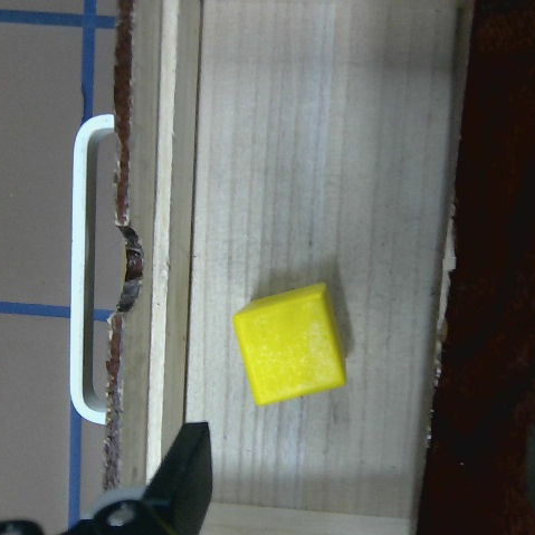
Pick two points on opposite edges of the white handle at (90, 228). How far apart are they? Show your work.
Actual size: about 16.1 cm
Edge pixels: (85, 417), (94, 117)
Size in the image = sqrt((94 - 85)^2 + (417 - 117)^2) = 300 px
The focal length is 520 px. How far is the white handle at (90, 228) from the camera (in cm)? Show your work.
Distance = focal length * actual size / size in the image = 520 * 16.1 / 300 = 27.9 cm
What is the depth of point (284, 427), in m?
0.320
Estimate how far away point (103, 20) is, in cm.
41.5
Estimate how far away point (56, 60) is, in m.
0.418
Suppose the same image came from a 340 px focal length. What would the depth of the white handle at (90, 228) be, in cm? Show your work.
Distance = focal length * actual size / size in the image = 340 * 16.1 / 300 = 18.2 cm
